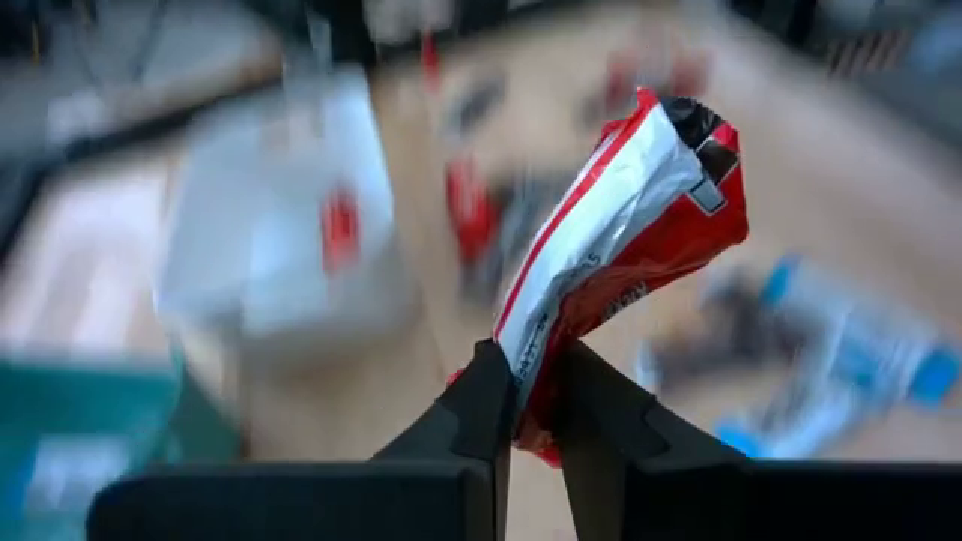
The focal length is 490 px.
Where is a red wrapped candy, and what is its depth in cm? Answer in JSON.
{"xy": [617, 256], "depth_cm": 7.6}
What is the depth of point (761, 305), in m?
0.275
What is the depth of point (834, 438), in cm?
23.2
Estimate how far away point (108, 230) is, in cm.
45.0
